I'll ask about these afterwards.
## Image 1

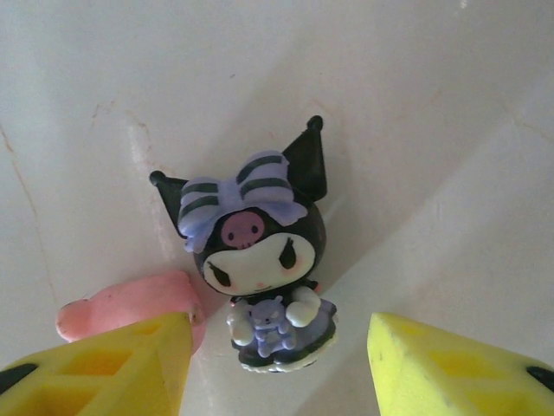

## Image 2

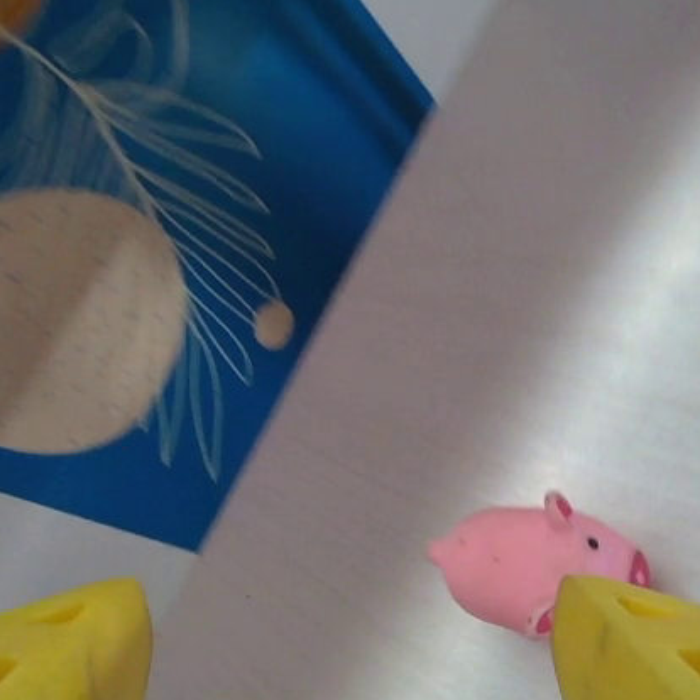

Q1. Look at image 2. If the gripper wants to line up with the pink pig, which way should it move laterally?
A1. right

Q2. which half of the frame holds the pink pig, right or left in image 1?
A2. left

